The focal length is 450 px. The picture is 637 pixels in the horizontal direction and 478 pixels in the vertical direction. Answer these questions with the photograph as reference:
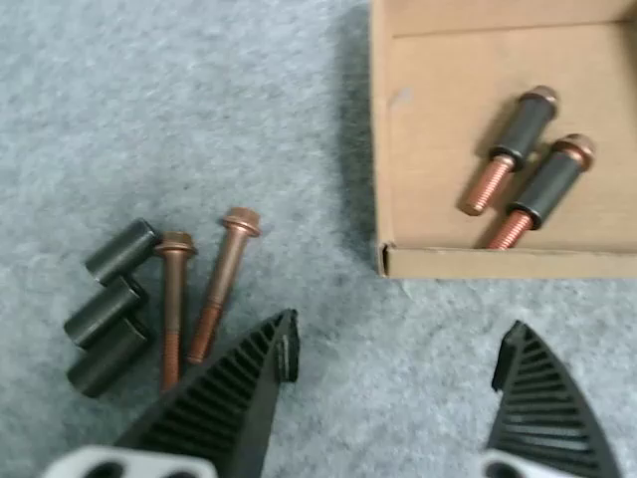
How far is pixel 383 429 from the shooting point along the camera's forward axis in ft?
0.609

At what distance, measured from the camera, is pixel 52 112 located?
276 millimetres

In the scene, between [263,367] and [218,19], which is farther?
[218,19]

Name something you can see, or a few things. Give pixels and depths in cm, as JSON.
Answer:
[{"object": "sleeves", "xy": [106, 306], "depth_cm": 20.6}]

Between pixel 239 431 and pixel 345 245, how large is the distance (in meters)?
0.141

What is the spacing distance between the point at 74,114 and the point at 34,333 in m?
0.134

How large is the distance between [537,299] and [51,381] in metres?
0.226

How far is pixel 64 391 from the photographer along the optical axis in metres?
0.207

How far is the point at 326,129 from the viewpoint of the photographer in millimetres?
249

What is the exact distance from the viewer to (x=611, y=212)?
211 mm

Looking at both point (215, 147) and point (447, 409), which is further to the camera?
point (215, 147)

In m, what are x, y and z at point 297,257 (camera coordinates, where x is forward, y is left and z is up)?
(0.220, 0.016, -0.009)

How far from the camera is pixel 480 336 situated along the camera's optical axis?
0.644ft

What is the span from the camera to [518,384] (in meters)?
0.095

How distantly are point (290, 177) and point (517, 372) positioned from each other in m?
0.165

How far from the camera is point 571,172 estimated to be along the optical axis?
206 millimetres

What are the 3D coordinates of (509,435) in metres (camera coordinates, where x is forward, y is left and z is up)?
(0.083, -0.033, -0.036)

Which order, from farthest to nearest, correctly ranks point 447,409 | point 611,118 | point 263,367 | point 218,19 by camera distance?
1. point 218,19
2. point 611,118
3. point 447,409
4. point 263,367
